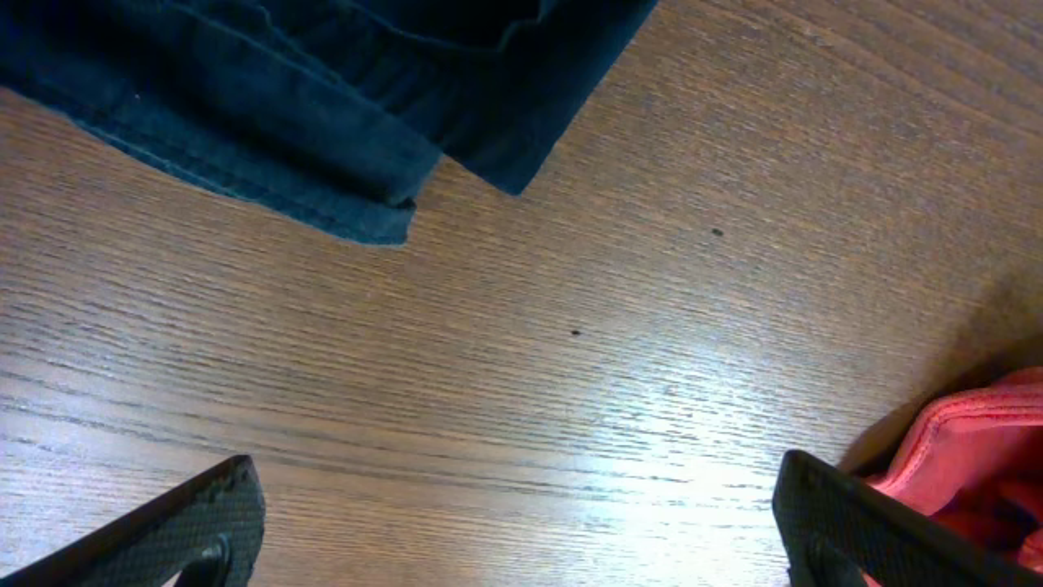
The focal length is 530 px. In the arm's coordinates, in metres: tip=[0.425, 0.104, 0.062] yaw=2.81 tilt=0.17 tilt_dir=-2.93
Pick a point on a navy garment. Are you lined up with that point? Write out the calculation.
Navy garment: at (299, 103)
Spot straight below the gripper: (487, 321)
Offset right in the picture ≈ -0.038 m
Offset up in the picture ≈ 0.063 m
Picture right, in the arm's axes = (cos(yaw), sin(yaw)) = (cos(2.81), sin(2.81)) = (-0.946, 0.326)
Picture up, in the arm's axes = (-sin(yaw), cos(yaw)) = (-0.326, -0.946)
Move = offset right × picture right + offset up × picture up = -0.038 × (-0.946, 0.326) + 0.063 × (-0.326, -0.946) = (0.015, -0.072) m
New position = tip + move = (0.425, 0.104) + (0.015, -0.072) = (0.440, 0.032) m
Length of the move = √(0.015² + (-0.072)²) = 0.074 m
Lined up (within 0.02 m)? 0.074 ≥ 0.02, so no
